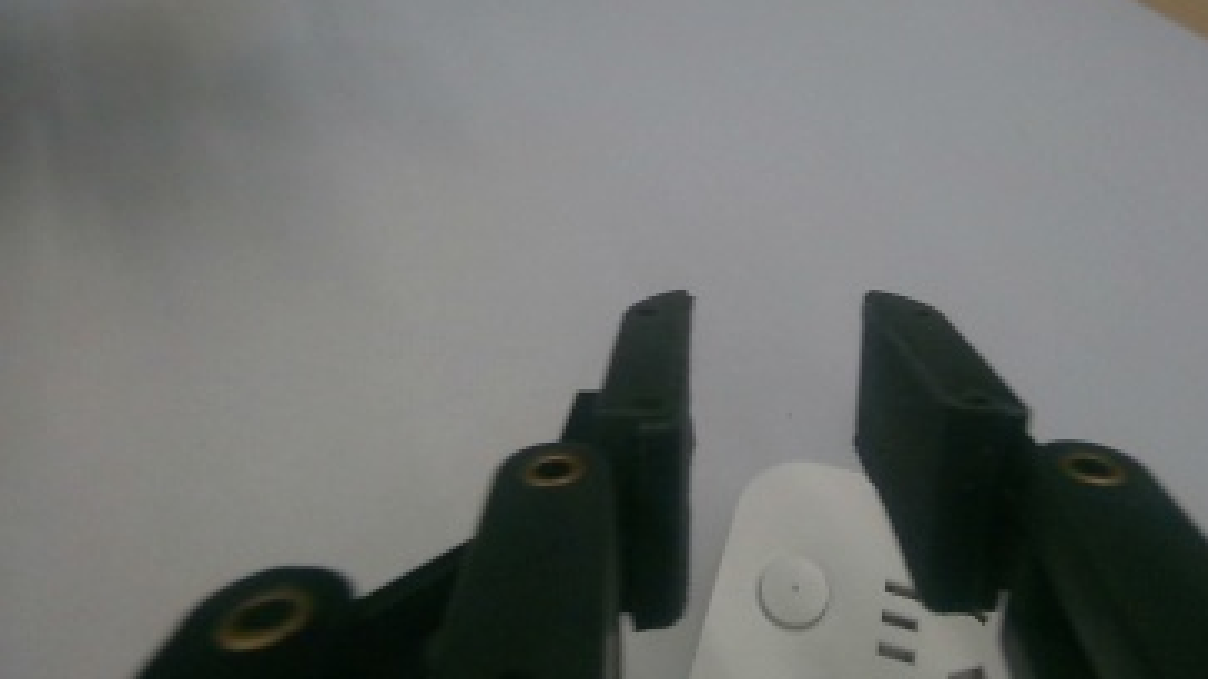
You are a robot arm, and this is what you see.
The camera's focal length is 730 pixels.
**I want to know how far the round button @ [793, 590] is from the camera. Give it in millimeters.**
151 millimeters

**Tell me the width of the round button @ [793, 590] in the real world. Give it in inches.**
0.5 inches

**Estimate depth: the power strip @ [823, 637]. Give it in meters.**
0.146 meters

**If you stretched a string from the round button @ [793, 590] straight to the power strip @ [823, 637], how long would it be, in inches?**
0.4 inches

